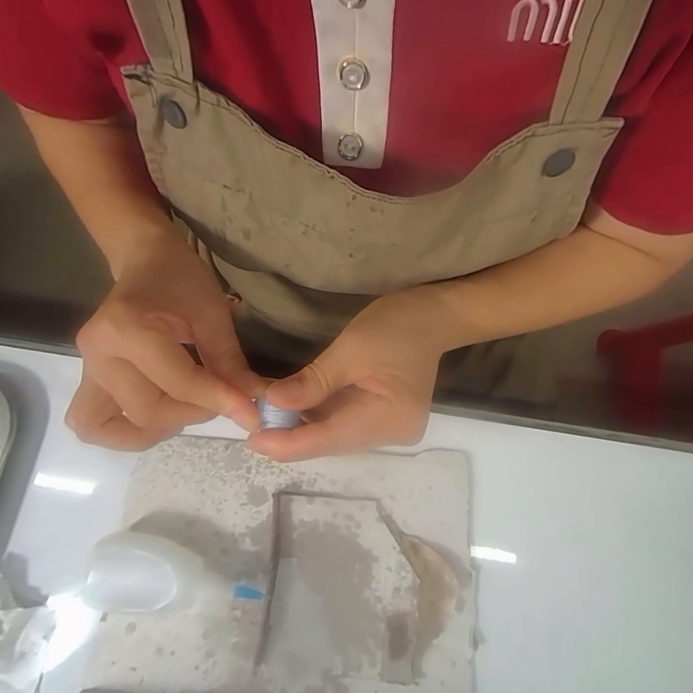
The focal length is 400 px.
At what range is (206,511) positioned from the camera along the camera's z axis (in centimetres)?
27.5

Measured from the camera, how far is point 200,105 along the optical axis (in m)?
0.191

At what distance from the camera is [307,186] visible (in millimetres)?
192

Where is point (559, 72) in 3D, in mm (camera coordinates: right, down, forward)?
(85, -109, 161)

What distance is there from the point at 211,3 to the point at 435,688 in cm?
37.2

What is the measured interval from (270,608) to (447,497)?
13.2cm

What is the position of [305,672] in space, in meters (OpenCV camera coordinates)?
(-0.025, 0.199, 0.245)

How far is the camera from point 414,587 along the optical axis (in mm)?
253

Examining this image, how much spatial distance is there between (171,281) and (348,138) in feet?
0.386

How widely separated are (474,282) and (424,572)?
0.604 ft

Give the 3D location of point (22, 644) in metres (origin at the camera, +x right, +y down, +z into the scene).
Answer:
(-0.205, 0.189, 0.255)

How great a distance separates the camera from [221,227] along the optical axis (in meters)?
0.246

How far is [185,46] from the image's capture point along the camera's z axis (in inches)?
6.94

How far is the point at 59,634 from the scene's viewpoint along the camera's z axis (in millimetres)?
257

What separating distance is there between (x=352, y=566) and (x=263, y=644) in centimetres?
7.1

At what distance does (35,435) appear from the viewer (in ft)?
0.950

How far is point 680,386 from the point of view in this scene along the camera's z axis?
0.819 metres

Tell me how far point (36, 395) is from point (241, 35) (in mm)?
278

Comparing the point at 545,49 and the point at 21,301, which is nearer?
the point at 545,49

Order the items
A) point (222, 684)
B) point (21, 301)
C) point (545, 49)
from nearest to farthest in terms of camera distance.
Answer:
1. point (545, 49)
2. point (222, 684)
3. point (21, 301)

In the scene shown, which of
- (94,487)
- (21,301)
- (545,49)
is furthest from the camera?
(21,301)
